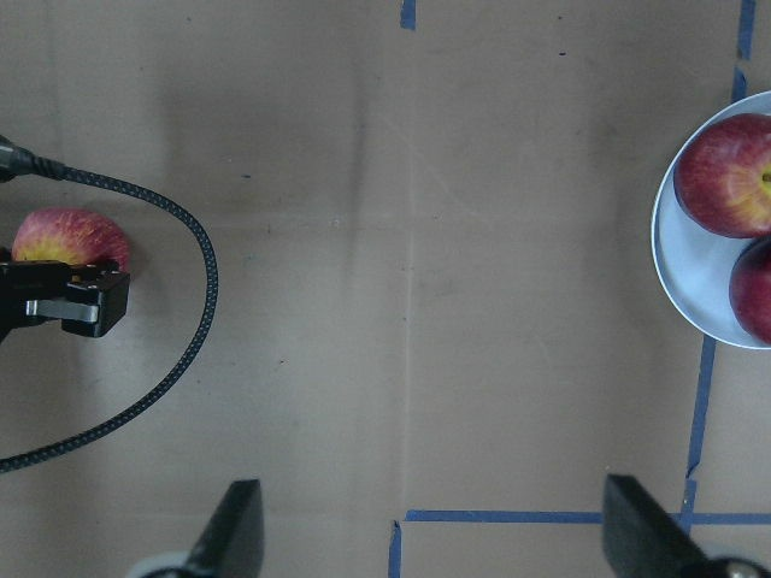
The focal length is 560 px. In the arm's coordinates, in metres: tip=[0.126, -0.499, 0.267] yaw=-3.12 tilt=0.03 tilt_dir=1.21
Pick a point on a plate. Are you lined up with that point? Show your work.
Plate: at (694, 259)
Spot straight below the gripper: (409, 323)
Offset right in the image ≈ 0.212 m
Offset up in the image ≈ 0.046 m
Image right, in the arm's axes = (cos(yaw), sin(yaw)) = (cos(-3.12), sin(-3.12)) = (-1.000, -0.022)
Image up, in the arm's axes = (-sin(yaw), cos(yaw)) = (0.022, -1.000)
Move = offset right · image right + offset up · image up = 0.212 · (-1.000, -0.022) + 0.046 · (0.022, -1.000) = (-0.211, -0.051) m
New position = tip + move = (0.126, -0.499) + (-0.211, -0.051) = (-0.085, -0.550) m
Distance to move = √((-0.211)² + (-0.051)²) = 0.217 m
Lined up (within 0.02 m)? 0.217 ≥ 0.02, so no
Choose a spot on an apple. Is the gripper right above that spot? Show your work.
Apple: at (724, 167)
Spot straight below the gripper: (409, 323)
Offset right in the image ≈ 0.191 m
Offset up in the image ≈ 0.107 m
Image right, in the arm's axes = (cos(yaw), sin(yaw)) = (cos(-3.12), sin(-3.12)) = (-1.000, -0.022)
Image up, in the arm's axes = (-sin(yaw), cos(yaw)) = (0.022, -1.000)
Move = offset right · image right + offset up · image up = 0.191 · (-1.000, -0.022) + 0.107 · (0.022, -1.000) = (-0.189, -0.111) m
New position = tip + move = (0.126, -0.499) + (-0.189, -0.111) = (-0.063, -0.610) m
Distance to move = √((-0.189)² + (-0.111)²) = 0.219 m
Lined up (within 0.02 m)? 0.219 ≥ 0.02, so no
